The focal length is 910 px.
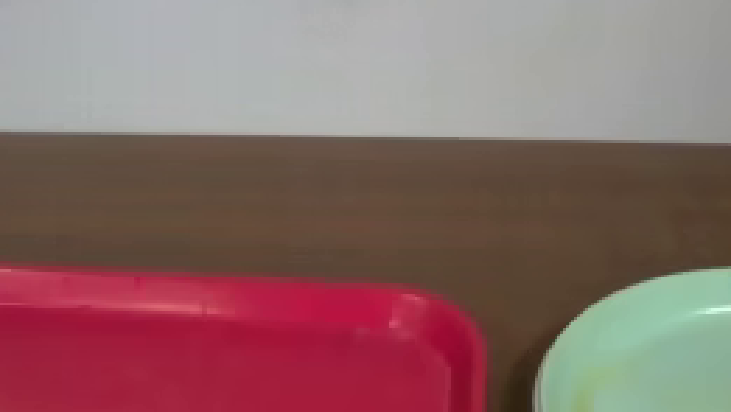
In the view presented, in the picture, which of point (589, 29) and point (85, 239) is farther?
point (589, 29)

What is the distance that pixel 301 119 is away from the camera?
63.1 centimetres

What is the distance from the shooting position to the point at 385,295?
0.42 metres

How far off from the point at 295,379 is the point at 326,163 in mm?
227

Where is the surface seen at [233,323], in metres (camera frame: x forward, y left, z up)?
(0.429, 0.062, -0.056)

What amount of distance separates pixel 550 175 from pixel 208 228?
0.21m

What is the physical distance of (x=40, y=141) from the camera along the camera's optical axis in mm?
636

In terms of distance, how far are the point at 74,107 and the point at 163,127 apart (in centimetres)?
6.5

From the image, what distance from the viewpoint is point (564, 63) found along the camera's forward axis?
59.7 cm

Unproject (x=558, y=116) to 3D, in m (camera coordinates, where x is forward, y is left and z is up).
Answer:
(0.613, -0.129, 0.060)

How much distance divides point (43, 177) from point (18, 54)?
0.10 meters

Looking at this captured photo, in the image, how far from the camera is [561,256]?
1.596 ft

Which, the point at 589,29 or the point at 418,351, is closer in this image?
the point at 418,351

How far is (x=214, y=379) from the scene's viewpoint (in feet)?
1.29

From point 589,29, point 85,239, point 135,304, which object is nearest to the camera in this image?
point 135,304

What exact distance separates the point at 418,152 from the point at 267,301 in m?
0.21

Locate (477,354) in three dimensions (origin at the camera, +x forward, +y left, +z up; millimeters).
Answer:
(378, -47, -62)

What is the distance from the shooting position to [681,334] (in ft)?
1.30

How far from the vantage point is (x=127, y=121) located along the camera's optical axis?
64.4 centimetres

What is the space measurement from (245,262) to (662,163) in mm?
280

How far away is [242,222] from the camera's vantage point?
1.722 ft

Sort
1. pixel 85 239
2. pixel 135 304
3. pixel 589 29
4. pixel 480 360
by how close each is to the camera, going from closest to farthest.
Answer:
pixel 480 360 < pixel 135 304 < pixel 85 239 < pixel 589 29
